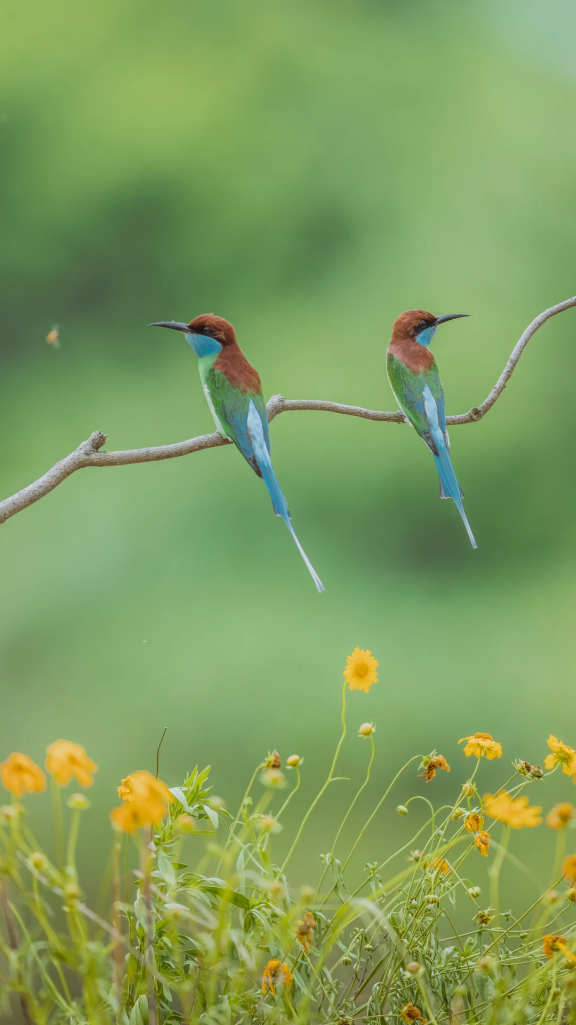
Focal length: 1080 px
Q: Find the distance between the bird @ [236, 404] and the camera. Tell me briefly.
A: Its depth is about 0.913m.
Q: Please, the length of the bird @ [236, 404]? Tell me briefly.
A: Probably 0.255m.
